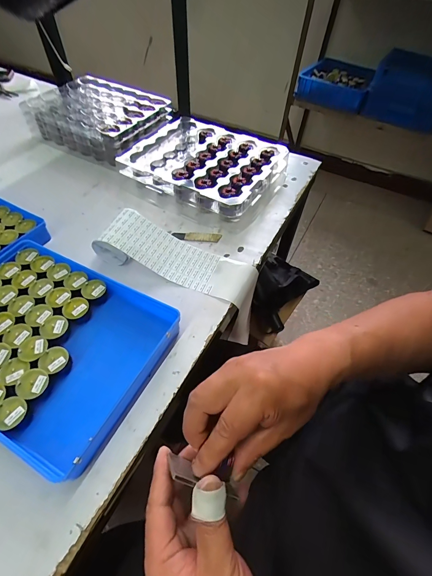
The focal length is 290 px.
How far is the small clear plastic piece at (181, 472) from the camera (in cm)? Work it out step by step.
Edges: (169, 468), (198, 480)
Actual size ≈ 2.8 cm
Size in pixels = √((198 - 169)² + (480 - 468)²) = 31 px
Distance = focal length · actual size / size in pixels = 290 · 2.8 / 31 = 26.2 cm
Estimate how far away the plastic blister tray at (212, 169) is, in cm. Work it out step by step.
Edges: (129, 148), (275, 191)
Actual size ≈ 34.7 cm
Size in pixels = √((275 - 129)² + (191 - 148)²) = 152 px
Distance = focal length · actual size / size in pixels = 290 · 34.7 / 152 = 66.2 cm
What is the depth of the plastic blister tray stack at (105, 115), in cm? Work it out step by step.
Edges: (20, 103), (172, 112)
Actual size ≈ 40.0 cm
Size in pixels = √((172 - 20)² + (112 - 103)²) = 152 px
Distance = focal length · actual size / size in pixels = 290 · 40.0 / 152 = 76.3 cm
